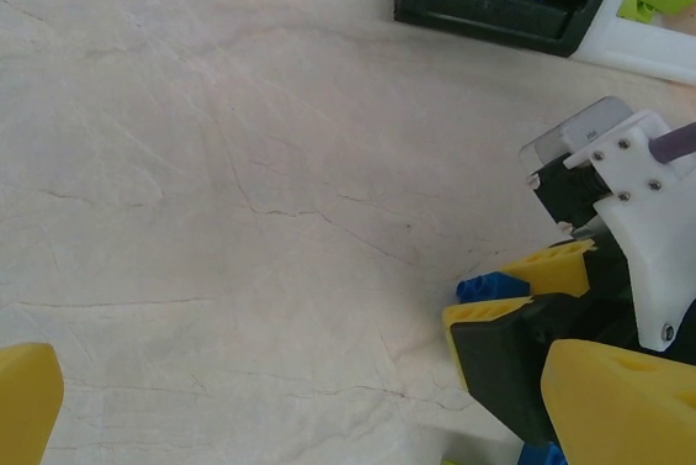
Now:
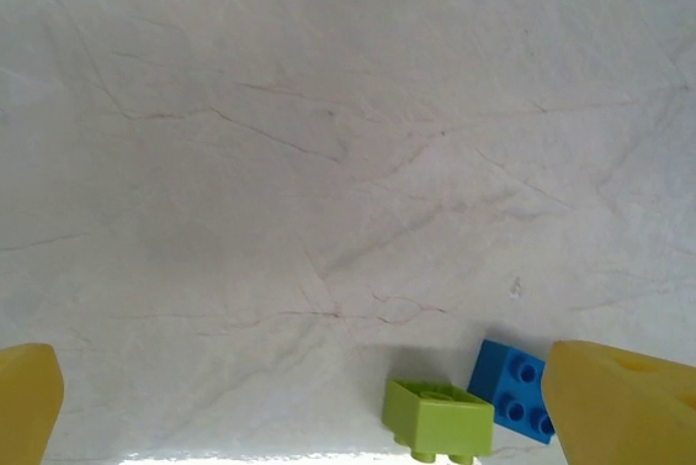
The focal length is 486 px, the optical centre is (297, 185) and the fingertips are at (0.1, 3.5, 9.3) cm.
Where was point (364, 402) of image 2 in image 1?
out of view
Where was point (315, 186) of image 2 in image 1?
[393, 283]
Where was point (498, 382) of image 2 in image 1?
out of view
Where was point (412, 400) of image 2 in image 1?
out of view
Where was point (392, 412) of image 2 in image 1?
out of view
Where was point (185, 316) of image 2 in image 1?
[281, 377]
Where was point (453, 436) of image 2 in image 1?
out of view
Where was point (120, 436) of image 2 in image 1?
out of view
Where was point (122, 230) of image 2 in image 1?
[240, 299]
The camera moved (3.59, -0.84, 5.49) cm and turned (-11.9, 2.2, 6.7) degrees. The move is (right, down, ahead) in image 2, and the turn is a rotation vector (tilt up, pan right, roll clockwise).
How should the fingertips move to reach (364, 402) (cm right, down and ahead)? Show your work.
Same point in image 1: out of view, so can't triangulate
Depth by eye ≈ 20.5 cm
Right of the camera = (x - centre x) · depth / focal length = (364 - 297) · 20.5 / 486 = 2.8 cm
Down from the camera = (y - centre y) · depth / focal length = (402 - 185) · 20.5 / 486 = 9.2 cm
From the fingertips = (right, down, depth) - fingertips = (2.8, 9.2, 20.5) - (0.1, 3.5, 9.3) = (2.7, 5.7, 11.2) cm
Would closing now pinch that exact spot? no
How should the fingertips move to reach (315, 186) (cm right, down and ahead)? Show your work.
Same point in image 1: (393, 283)
Lens distortion: small
Corrected for the turn = (393, 283) rotated by (11.9, -2.2, -6.7) degrees = (377, 170)
Disparity in x = 377 - 315 = 62 px
Pixels from centre = 377 - 297 = 80 px
Depth = (focal length · move right - pixels from centre · move ahead) / disparity = (486 · 3.59 - 80 · 5.49) / 62 = (1744.74 - 439.2) / 62 = 1305.54 / 62 = 21.1 cm
Right of the camera = (x - centre x) · depth / focal length = (315 - 297) · 21.1 / 486 = 0.8 cm
Down from the camera = (y - centre y) · depth / focal length = (186 - 185) · 21.1 / 486 = 0.0 cm
From the fingertips = (right, down, depth) - fingertips = (0.8, 0.0, 21.1) - (0.1, 3.5, 9.3) = (0.7, -3.5, 11.8) cm
Would closing now pinch that exact spot? no
